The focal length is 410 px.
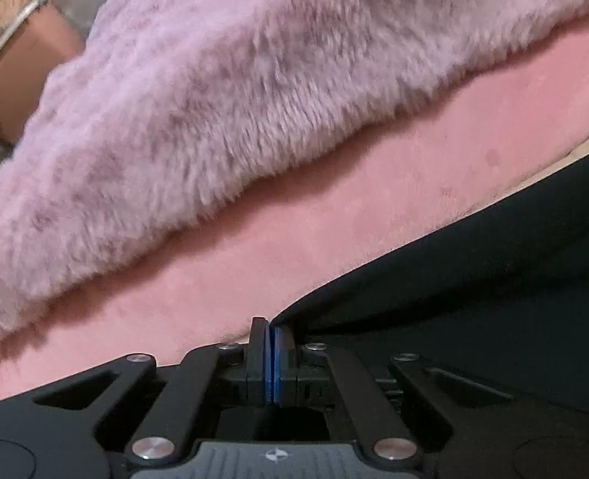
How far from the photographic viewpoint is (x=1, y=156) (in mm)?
1433

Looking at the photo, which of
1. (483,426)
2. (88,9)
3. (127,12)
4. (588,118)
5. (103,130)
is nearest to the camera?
(483,426)

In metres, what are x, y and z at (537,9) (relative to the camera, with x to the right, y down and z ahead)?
(0.147, -0.135, 0.185)

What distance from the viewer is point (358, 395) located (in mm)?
79

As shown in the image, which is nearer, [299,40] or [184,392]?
[184,392]

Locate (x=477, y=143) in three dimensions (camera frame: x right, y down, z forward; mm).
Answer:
(104, -54, 213)

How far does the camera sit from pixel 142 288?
0.282m

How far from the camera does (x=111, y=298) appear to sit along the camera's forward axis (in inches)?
11.46

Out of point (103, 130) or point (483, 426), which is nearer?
point (483, 426)

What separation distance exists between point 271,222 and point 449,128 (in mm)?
121

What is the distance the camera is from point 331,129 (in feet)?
0.726

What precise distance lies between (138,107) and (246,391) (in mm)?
193

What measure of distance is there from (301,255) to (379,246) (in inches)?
1.85

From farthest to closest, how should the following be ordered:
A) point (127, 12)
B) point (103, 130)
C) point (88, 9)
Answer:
point (88, 9) > point (127, 12) > point (103, 130)

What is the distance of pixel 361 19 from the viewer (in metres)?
0.198

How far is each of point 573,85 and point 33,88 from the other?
1.730m

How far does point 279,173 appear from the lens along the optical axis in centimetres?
25.4

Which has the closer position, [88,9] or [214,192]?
[214,192]

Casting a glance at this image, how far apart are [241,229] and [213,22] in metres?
0.131

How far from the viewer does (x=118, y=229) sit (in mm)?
252

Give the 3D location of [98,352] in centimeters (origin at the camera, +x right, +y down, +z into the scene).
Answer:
(-15.6, 9.2, 29.6)

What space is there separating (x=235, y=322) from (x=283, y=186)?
0.299 ft

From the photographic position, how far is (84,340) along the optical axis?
0.301 meters
